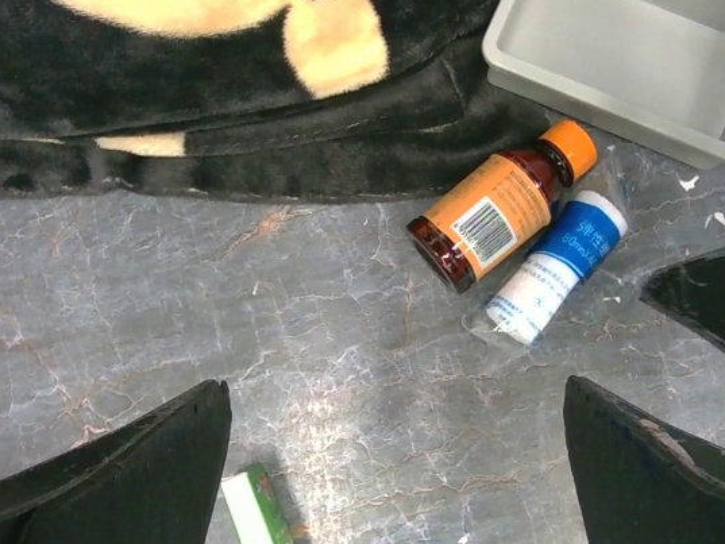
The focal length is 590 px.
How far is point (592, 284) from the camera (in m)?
0.315
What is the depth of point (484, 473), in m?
0.309
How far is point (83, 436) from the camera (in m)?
0.319
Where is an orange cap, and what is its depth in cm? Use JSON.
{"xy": [570, 149], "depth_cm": 28.5}
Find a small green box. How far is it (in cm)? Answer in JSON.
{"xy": [262, 528], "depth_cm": 27.7}
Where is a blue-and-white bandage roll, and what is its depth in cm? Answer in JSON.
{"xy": [556, 265], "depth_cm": 28.4}
